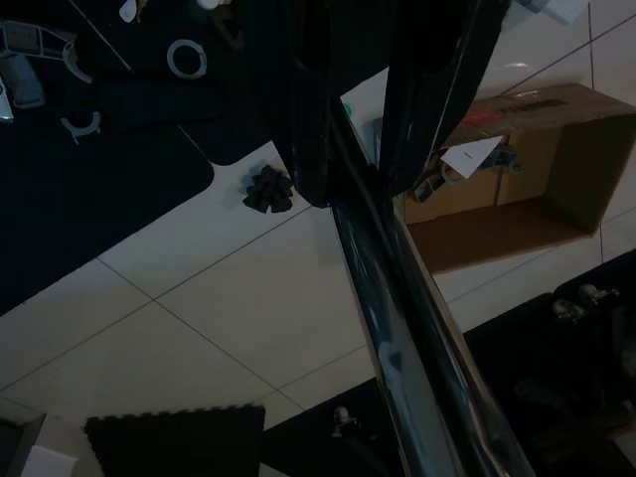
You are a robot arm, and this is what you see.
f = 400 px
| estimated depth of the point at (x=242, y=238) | 801 mm |
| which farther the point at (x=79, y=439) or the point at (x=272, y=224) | The point at (x=79, y=439) |
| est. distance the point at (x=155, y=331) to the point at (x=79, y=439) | 420 mm |
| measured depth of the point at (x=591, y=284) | 1120 mm |
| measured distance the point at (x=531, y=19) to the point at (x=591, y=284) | 803 mm |
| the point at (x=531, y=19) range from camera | 656 mm |
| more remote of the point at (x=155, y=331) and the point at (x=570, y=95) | The point at (x=155, y=331) |
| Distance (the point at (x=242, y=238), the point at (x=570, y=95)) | 650 mm |
